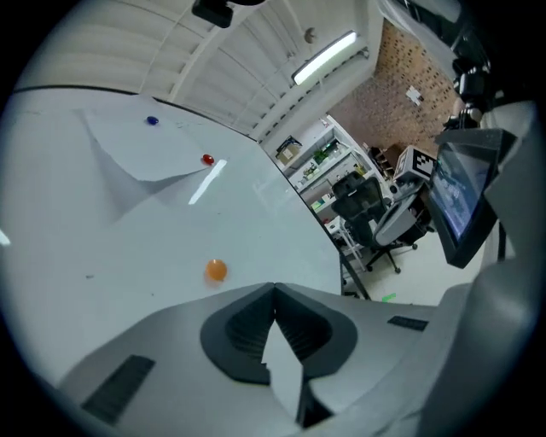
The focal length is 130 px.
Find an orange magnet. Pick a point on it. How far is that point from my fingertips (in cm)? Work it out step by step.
Where the fingertips would meet: pixel (281, 276), depth ≈ 11.0 cm
Orange magnet: pixel (215, 270), depth ≈ 15.9 cm
Forward = object depth - fingertip depth = 15.9 - 11.0 = 4.9 cm
Right of the fingertips ≈ -8.6 cm
Down from the fingertips ≈ 2.0 cm
Total distance = sqrt(forward^2 + right^2 + down^2) = sqrt(4.9^2 + (-8.6)^2 + 2.0^2) = 10.1 cm
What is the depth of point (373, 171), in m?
1.517
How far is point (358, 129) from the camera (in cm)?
389.9
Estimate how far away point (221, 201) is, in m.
0.254
